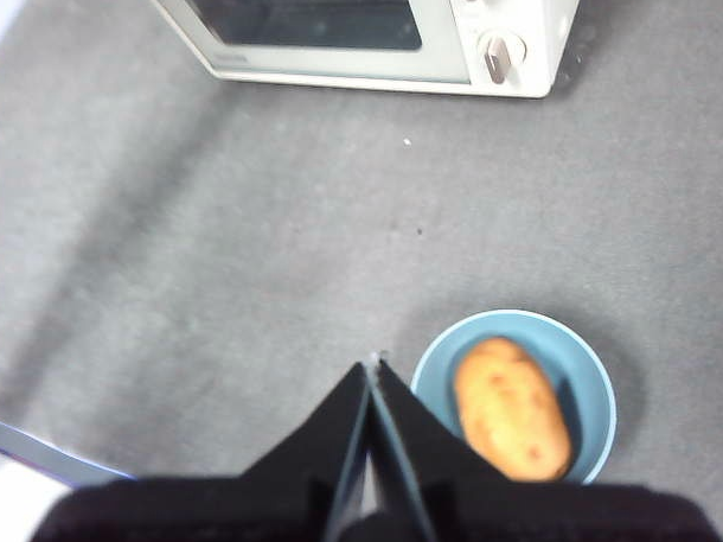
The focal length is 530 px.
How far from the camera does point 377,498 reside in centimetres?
11.4

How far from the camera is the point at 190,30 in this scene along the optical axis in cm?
53.8

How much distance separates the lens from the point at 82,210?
62.0 cm

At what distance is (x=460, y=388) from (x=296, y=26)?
340 millimetres

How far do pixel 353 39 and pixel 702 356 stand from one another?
36.1cm

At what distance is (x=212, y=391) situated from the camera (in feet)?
1.519

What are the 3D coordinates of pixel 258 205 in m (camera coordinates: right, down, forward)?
(-0.101, -0.065, 0.531)

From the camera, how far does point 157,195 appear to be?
23.12 inches

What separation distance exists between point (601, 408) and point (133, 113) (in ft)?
1.997

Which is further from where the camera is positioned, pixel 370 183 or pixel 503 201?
pixel 370 183

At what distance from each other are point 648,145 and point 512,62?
0.126 metres

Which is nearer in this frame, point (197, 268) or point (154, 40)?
point (197, 268)

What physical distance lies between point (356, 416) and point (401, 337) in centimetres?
32.5

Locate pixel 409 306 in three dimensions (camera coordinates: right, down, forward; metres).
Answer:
(0.039, 0.029, 0.431)

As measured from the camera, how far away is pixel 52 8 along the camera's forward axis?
2.758 ft

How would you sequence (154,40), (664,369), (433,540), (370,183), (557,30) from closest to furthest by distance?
(433,540), (664,369), (557,30), (370,183), (154,40)

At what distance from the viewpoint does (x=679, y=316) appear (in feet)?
1.177

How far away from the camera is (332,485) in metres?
0.076

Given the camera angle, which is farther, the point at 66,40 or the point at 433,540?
the point at 66,40

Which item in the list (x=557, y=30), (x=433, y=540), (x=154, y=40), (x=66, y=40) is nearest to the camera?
(x=433, y=540)

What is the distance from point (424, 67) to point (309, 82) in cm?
13.8

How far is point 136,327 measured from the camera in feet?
1.713

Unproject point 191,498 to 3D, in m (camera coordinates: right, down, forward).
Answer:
(-0.017, 0.023, 0.056)
